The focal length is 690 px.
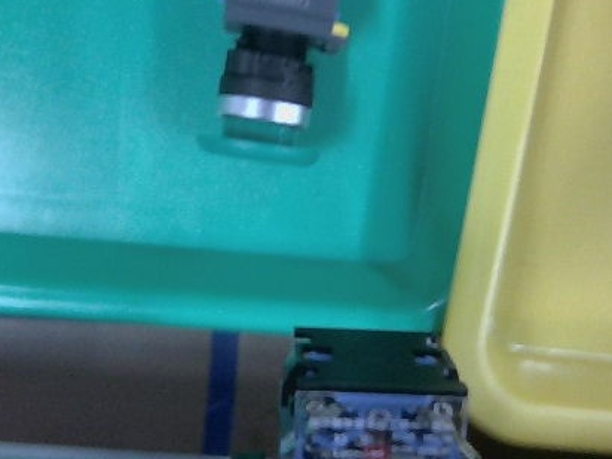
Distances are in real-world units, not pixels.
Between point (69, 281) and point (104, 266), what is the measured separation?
0.042 feet

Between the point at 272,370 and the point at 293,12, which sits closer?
the point at 293,12

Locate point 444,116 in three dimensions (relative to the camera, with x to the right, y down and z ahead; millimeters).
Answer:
(47, -38, 235)

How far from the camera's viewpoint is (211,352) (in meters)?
0.249

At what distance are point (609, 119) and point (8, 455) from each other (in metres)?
0.223

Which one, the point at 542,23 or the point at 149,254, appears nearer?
the point at 542,23

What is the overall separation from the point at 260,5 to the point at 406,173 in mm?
76

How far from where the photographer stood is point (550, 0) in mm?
206

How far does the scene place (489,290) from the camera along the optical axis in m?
0.221

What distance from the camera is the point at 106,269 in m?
0.227

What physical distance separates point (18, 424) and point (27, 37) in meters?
0.137

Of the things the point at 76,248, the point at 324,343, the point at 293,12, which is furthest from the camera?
the point at 76,248

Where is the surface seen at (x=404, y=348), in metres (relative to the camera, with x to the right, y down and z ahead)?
(0.022, 0.026, 0.151)

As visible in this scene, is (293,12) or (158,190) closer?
(293,12)

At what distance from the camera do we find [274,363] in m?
0.251

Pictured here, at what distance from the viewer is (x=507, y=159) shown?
8.41 inches

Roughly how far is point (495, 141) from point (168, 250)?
0.373 feet

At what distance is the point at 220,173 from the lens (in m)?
0.237

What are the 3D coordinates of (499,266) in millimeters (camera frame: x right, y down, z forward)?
(62, 12, 220)

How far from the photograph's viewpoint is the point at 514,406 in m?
0.227

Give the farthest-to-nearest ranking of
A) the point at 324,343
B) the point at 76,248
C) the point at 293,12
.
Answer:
1. the point at 76,248
2. the point at 293,12
3. the point at 324,343

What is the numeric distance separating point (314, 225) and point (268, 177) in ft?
0.076

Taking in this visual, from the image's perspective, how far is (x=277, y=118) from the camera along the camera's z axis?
0.204 m
